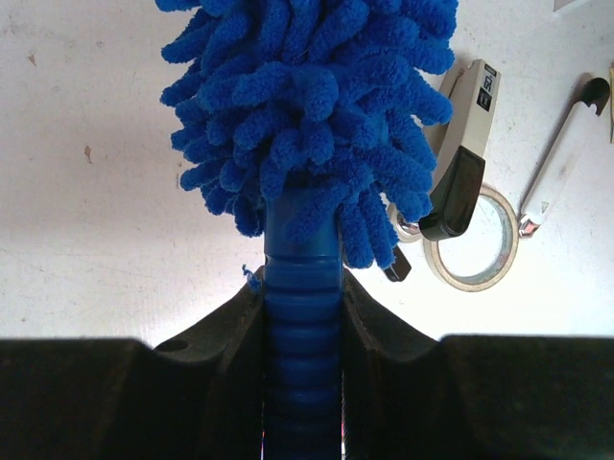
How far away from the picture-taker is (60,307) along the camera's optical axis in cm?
23.8

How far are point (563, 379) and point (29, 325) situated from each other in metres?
0.28

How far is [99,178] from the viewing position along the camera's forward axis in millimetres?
241

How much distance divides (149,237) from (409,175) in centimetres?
20.0

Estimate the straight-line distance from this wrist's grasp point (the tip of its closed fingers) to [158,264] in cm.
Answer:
14.4

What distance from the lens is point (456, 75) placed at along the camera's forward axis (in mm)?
310

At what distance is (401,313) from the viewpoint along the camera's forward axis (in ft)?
1.03

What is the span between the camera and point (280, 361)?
0.362 ft

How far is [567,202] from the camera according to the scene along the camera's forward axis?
1.193ft

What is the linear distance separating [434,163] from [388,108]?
2.4cm

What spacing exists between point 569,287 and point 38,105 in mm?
467

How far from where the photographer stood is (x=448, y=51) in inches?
4.16

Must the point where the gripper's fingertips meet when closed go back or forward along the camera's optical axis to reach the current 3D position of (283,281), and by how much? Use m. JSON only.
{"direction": "back", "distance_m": 0.038}

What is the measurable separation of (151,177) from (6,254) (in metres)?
0.10

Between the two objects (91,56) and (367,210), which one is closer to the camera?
(367,210)

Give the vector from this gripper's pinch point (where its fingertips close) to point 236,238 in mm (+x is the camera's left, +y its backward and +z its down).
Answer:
(49, -120, -12)

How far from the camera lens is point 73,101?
235 mm

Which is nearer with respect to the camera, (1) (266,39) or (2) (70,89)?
(1) (266,39)

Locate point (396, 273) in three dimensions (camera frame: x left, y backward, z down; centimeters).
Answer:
(-7.1, -30.0, 3.5)

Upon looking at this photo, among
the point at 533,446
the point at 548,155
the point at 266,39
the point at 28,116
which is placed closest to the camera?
the point at 533,446

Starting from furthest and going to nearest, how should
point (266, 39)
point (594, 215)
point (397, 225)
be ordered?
point (594, 215) > point (397, 225) > point (266, 39)

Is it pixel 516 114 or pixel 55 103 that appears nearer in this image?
pixel 55 103

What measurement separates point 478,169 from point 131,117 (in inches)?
9.37

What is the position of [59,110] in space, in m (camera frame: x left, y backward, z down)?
(0.155, -0.233, -0.074)

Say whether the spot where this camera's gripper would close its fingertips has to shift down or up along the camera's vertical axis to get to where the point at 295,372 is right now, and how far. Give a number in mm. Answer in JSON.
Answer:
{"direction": "down", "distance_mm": 23}

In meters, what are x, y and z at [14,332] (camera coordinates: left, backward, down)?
(0.181, -0.231, 0.064)

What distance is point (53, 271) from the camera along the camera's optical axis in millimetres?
236
